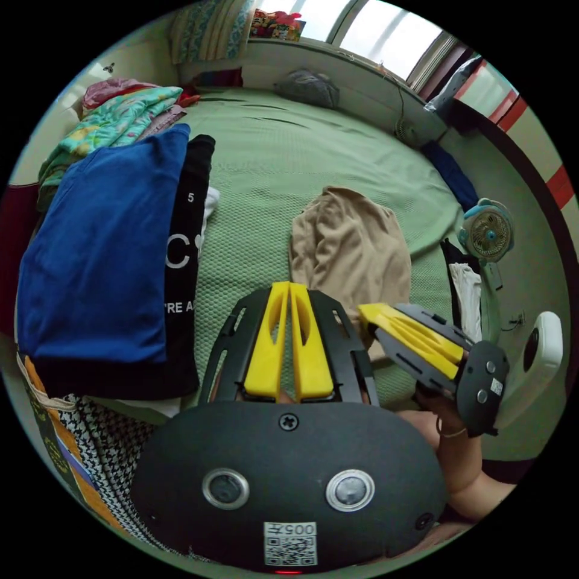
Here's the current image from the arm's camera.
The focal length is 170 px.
what is distance of the spot at pixel (160, 352) to the camera
Measure in centimetres. 15.1
What distance is there between the spot at pixel (382, 397) and the spot at pixel (251, 395) in centimetres? 31.2
Which has the lower depth value, the spot at pixel (378, 202) or the spot at pixel (251, 395)? spot at pixel (251, 395)
